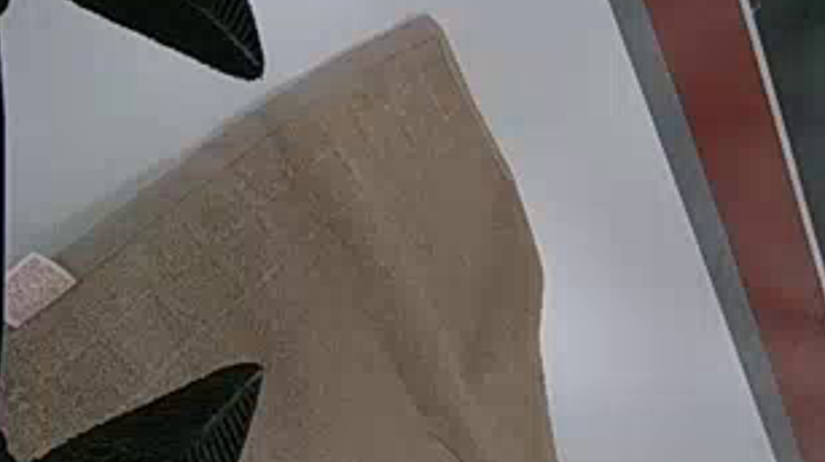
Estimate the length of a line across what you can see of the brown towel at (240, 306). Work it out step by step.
Real size ≈ 31.8 cm
Edges: (23, 329), (542, 276)
Size in the image = √((542 - 23)² + (329 - 276)²) = 522 px
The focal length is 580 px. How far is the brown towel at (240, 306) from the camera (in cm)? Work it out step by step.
Distance = focal length · real size / size in the image = 580 · 31.8 / 522 = 35.3 cm
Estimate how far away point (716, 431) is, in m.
0.647
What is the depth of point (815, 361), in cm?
317.2
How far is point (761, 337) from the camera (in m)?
2.693
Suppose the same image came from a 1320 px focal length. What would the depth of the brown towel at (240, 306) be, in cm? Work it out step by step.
Distance = focal length · real size / size in the image = 1320 · 31.8 / 522 = 80.4 cm
